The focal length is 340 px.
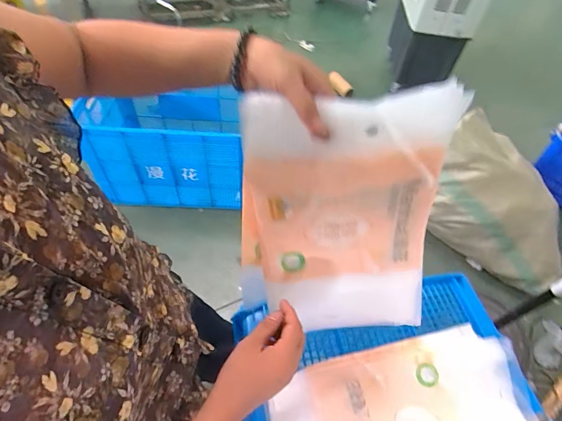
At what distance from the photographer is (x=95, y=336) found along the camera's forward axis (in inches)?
9.76

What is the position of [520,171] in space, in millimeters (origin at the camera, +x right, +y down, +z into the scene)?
(1062, -174, 1511)

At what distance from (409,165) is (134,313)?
0.323 m

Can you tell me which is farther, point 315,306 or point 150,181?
point 150,181

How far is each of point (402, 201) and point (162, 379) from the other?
1.160 ft

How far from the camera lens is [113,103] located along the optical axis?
5.994 feet

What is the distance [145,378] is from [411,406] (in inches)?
17.64

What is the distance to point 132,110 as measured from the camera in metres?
1.845

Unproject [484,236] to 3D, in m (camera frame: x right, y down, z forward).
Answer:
(0.901, 0.115, 1.514)

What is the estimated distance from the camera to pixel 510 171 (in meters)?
1.487

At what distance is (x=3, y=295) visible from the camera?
0.187 meters

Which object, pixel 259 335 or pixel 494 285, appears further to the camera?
pixel 494 285

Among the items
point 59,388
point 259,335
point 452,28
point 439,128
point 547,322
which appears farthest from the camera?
point 452,28

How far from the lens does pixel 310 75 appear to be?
0.347 m

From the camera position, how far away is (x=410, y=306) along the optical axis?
1.728ft

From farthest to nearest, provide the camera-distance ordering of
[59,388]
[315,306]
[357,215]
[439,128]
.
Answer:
[315,306] → [357,215] → [439,128] → [59,388]

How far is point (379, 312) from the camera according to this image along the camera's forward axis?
1.774ft

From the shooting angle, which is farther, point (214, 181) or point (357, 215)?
point (214, 181)

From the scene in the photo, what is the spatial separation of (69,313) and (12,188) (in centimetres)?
9.0

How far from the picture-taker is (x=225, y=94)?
1725 millimetres

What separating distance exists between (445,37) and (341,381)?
7.729 feet

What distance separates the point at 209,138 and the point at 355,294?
1.025m

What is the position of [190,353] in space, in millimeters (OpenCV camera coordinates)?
(-103, 163, 388)
